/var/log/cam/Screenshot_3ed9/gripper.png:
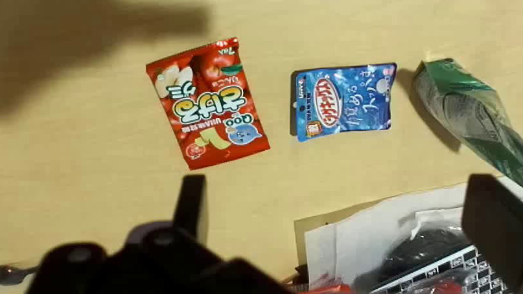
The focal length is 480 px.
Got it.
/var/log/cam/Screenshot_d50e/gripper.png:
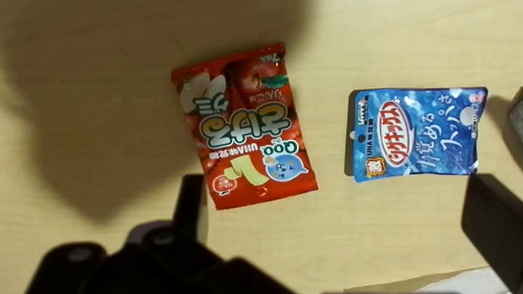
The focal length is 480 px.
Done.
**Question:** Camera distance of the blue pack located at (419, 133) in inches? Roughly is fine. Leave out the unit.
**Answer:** 17

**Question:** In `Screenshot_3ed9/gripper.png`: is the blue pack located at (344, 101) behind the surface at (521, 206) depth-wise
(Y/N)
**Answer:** Y

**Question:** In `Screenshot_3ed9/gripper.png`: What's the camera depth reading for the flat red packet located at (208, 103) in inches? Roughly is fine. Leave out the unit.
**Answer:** 21

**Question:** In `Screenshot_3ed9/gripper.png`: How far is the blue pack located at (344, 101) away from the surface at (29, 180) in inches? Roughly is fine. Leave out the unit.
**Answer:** 15

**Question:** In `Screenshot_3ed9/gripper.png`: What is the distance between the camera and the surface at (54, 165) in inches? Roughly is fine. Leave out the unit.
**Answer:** 22

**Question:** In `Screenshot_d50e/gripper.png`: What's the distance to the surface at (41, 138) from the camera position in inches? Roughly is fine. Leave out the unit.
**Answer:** 17

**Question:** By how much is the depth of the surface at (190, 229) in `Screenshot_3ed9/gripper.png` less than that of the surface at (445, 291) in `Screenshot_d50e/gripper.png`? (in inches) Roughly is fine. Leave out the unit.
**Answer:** 15

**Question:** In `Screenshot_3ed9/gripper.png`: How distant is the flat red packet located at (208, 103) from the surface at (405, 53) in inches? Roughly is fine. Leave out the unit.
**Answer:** 9

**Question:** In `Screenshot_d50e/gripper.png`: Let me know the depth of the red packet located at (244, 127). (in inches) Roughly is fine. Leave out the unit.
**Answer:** 16

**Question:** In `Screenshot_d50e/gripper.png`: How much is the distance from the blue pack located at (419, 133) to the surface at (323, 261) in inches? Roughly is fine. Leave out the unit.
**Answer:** 7

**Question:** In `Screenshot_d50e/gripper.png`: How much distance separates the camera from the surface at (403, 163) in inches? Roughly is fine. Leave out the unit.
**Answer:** 18

